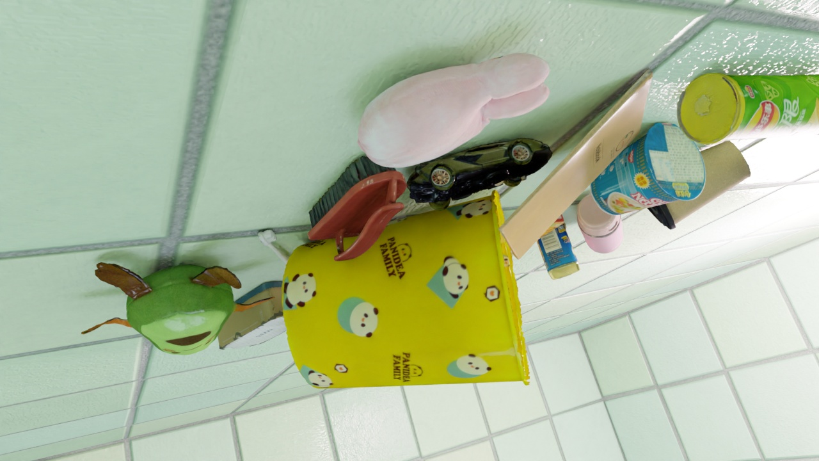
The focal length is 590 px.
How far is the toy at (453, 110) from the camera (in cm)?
47.2
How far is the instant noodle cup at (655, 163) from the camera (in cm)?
73.2
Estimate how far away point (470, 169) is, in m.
0.60
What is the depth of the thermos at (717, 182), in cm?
83.5
